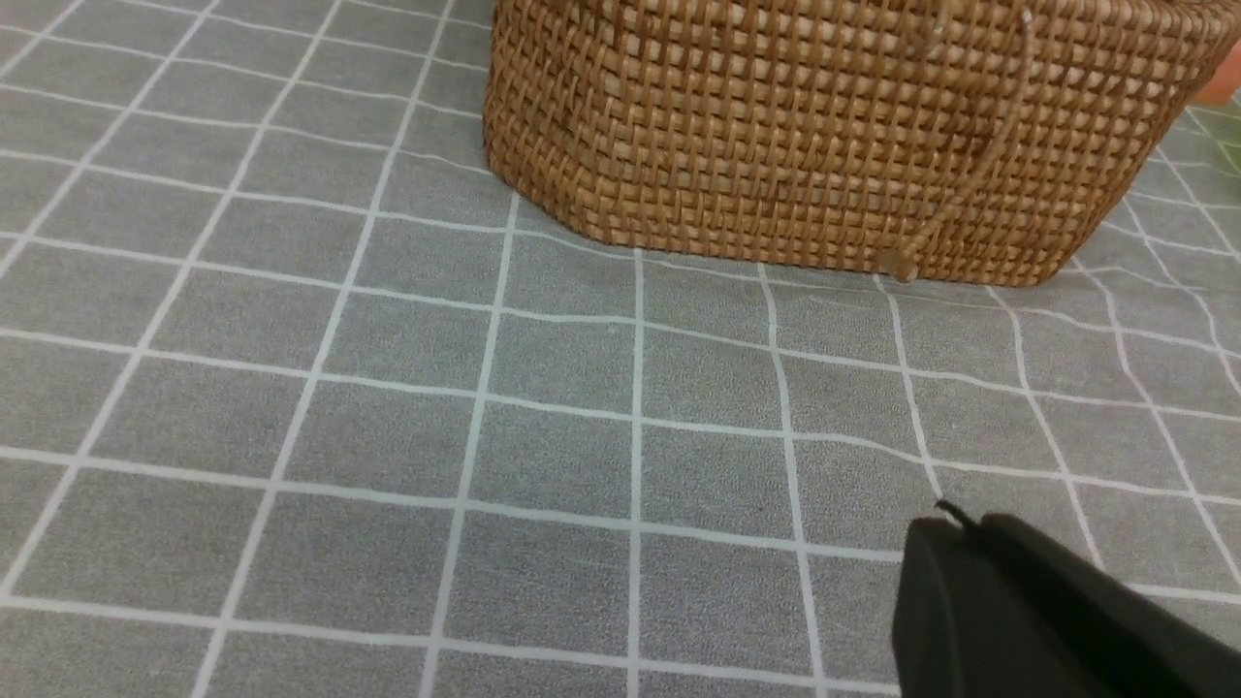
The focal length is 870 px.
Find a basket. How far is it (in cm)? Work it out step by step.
Location: (903, 139)
Endpoints: (485, 142), (1157, 142)
Size in the image = 1157 - 485 = 672 px
True size ≈ 24.9 cm
Distance from the camera = focal length * true size / size in the image = 870 * 24.9 / 672 = 32.2 cm
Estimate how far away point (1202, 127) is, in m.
0.53
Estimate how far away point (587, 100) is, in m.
0.30
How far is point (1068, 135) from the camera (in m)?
0.31
